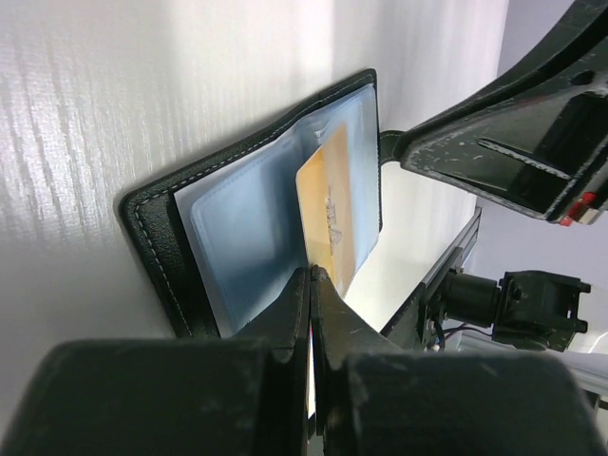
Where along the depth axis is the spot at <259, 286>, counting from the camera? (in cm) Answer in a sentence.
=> The depth is 14.1cm.
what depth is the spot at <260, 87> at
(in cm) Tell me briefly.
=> 13.4cm from the camera.
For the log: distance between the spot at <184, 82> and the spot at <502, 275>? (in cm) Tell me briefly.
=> Around 78.3cm.
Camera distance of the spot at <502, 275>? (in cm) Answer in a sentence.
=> It's 74.7cm away.
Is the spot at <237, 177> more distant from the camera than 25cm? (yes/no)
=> No.
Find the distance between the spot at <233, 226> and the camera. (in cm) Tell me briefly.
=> Depth: 12.5cm.
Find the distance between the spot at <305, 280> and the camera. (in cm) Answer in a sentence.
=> That's 12.6cm.
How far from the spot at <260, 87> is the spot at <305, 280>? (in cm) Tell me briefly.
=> ~7.1cm
